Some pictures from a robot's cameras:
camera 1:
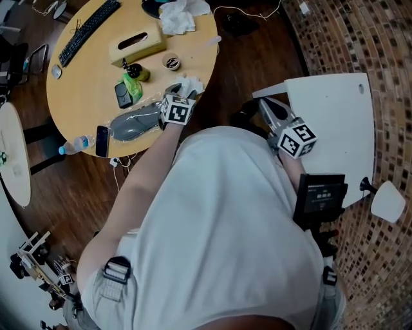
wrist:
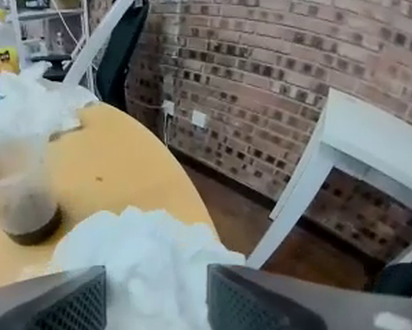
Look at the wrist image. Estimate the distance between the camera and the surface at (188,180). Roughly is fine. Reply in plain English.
Somewhere near 23 cm.
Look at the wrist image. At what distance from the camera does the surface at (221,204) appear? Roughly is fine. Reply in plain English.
Roughly 126 cm.
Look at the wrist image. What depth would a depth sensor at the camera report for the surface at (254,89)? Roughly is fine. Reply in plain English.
I'd say 103 cm.
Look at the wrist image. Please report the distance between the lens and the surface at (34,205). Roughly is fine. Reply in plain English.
Looks like 11 cm.
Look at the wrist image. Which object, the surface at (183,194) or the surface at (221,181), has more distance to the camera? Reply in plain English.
The surface at (221,181).
